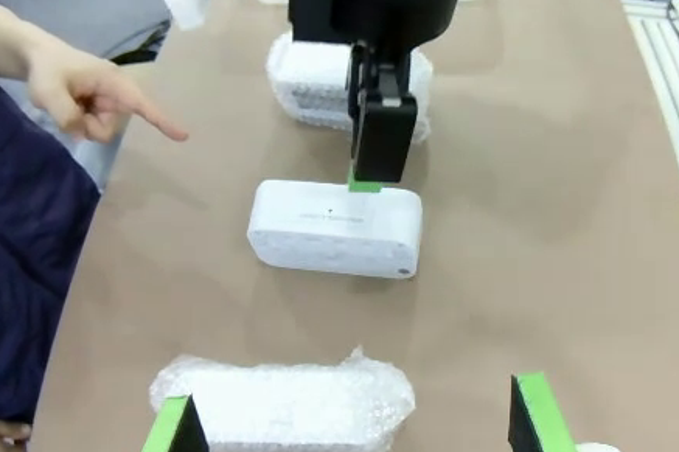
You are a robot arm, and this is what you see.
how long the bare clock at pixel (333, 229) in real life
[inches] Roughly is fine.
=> 5
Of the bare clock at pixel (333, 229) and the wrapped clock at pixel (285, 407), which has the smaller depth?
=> wrapped clock
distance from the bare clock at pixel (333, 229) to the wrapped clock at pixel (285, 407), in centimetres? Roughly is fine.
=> 14
